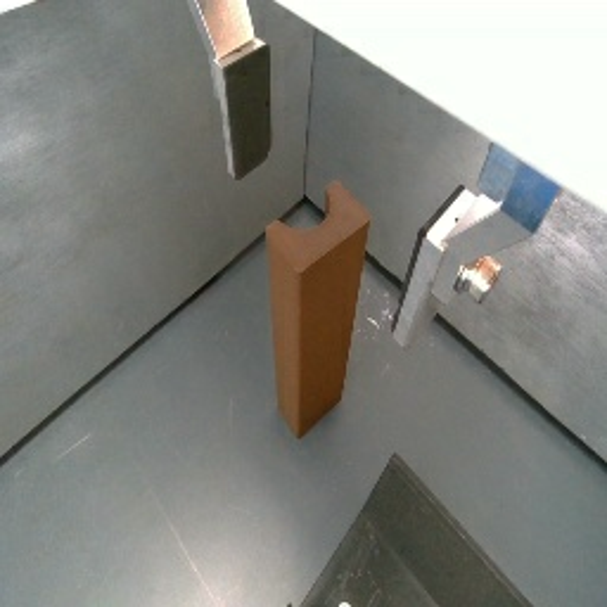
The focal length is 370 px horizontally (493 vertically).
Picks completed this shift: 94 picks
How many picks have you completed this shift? 94 picks.
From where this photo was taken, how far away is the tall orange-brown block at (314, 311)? 20.0 cm
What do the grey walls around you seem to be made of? They seem to be made of metal.
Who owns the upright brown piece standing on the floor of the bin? I can't tell who owns it from the photo.
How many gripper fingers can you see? Two gripper fingers.
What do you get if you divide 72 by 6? Dividing 72 by 6 gives 12.
